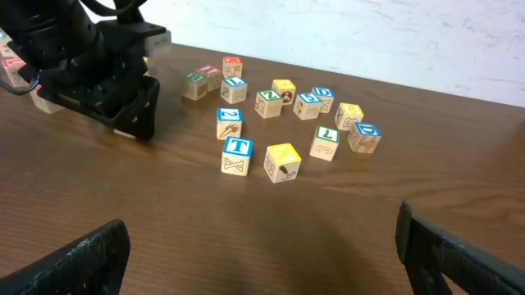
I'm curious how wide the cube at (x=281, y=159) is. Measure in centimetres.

4.1

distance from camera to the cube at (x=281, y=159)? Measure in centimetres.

28.4

